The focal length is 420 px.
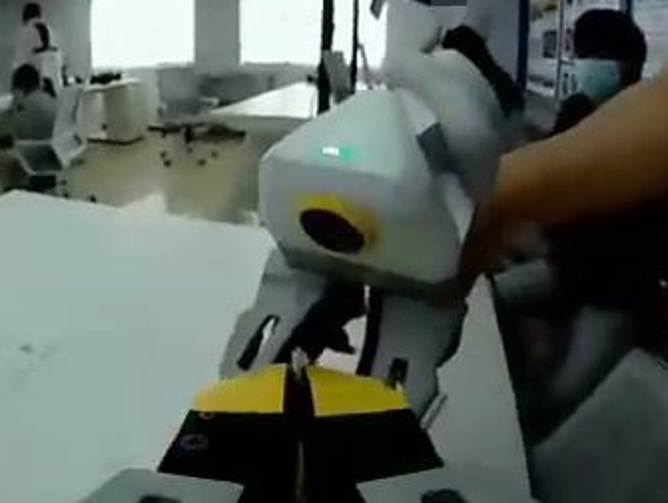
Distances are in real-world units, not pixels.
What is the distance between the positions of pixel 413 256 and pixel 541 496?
1.178 feet

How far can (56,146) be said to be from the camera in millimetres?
2340

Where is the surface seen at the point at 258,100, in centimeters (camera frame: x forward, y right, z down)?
(265.0, -50.2, -99.3)

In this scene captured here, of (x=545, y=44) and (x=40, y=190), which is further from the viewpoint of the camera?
(x=545, y=44)

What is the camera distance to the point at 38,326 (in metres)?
0.491

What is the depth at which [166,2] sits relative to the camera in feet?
14.006

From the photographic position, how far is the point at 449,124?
0.415 ft

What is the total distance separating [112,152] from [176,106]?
90.2cm

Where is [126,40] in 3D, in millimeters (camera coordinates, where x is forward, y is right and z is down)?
(4486, -2686, -2636)

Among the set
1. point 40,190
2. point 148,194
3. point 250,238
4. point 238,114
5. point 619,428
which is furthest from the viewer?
point 148,194

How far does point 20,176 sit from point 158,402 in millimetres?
2884

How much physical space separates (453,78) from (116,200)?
3.309 meters

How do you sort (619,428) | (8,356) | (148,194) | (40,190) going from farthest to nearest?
(148,194) → (40,190) → (8,356) → (619,428)

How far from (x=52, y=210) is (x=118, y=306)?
48.0 centimetres

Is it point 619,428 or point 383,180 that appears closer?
point 383,180

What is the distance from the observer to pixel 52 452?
325 mm

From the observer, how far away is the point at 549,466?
339mm

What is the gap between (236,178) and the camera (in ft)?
11.660

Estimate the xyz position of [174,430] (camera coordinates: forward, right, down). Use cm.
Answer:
(39.1, -15.8, 19.3)

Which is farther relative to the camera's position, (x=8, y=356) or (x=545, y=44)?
(x=545, y=44)

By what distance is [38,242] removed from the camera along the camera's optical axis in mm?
699

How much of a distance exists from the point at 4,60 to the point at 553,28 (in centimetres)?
723.3

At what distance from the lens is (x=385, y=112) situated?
0.132m
